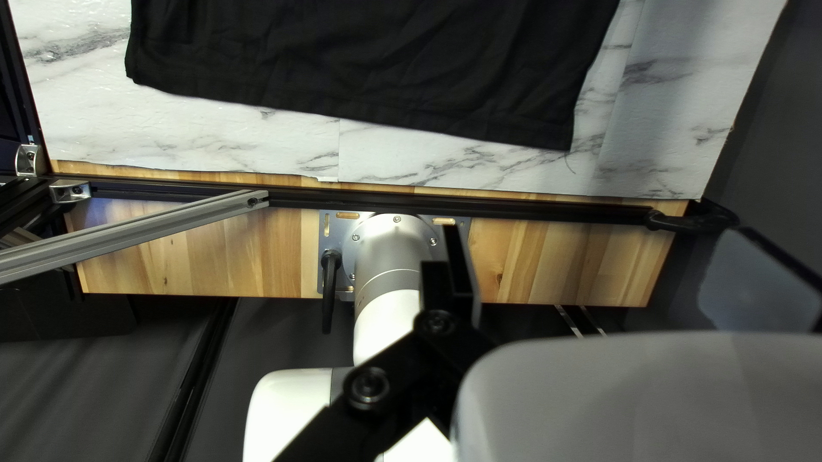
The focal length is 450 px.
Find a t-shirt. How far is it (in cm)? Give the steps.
Pixel: (463, 68)
Opposite edges: (127, 75), (585, 75)
Apparent size = 585 − 127 = 458 px
Real size ≈ 47.2 cm
Distance from the camera = focal length × real size ÷ apparent size = 450 × 47.2 ÷ 458 = 46.4 cm
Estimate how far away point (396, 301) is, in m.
0.397
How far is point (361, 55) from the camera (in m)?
0.462
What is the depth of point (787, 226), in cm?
52.2
